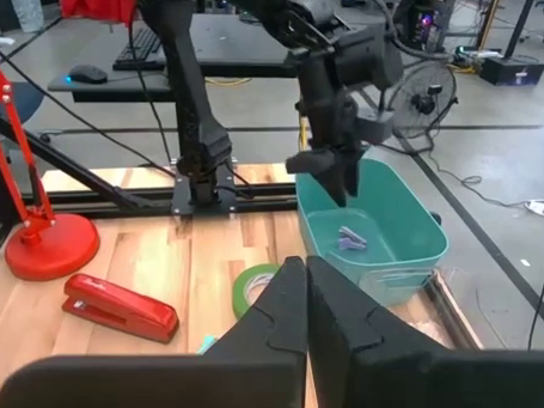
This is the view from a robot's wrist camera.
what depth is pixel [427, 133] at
289.1 centimetres

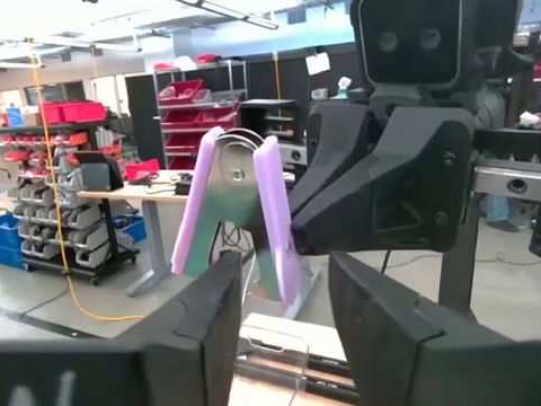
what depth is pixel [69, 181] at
257.0 centimetres

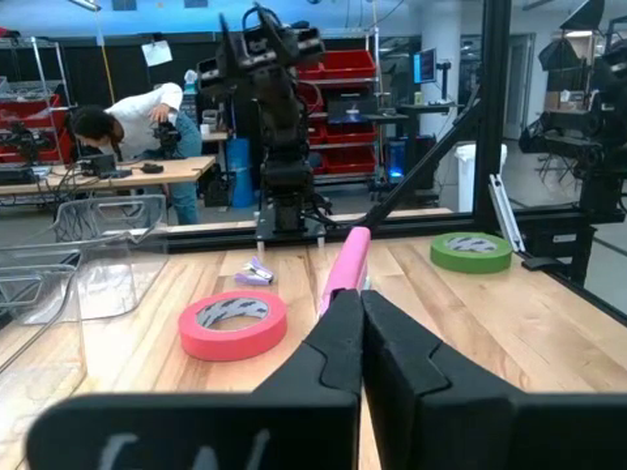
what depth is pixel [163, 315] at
53.8 centimetres

